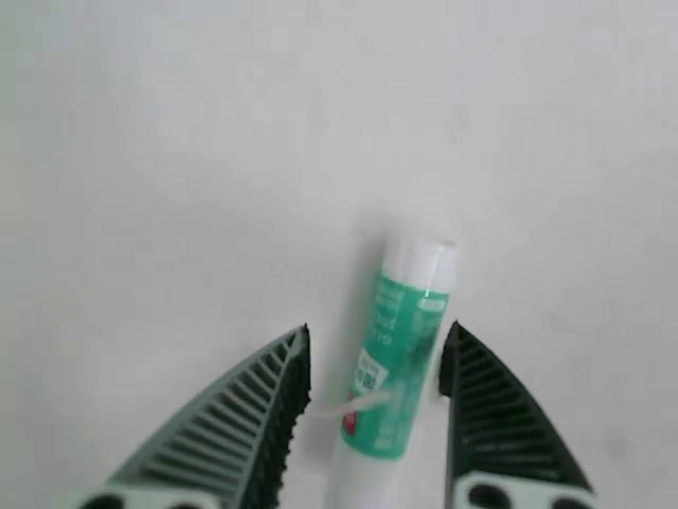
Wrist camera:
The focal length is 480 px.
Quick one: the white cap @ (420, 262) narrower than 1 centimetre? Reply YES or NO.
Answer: NO
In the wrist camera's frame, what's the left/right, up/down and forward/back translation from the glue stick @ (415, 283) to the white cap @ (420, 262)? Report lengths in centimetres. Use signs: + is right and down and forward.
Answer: 0.1, -0.6, 0.1
